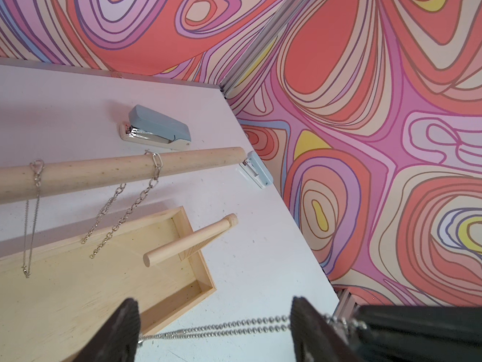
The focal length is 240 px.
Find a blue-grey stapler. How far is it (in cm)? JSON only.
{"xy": [152, 128], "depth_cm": 48.5}
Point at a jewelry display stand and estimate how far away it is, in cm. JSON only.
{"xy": [24, 323], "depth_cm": 27.8}
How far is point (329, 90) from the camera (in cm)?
67.3
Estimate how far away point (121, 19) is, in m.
0.497
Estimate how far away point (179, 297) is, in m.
0.405
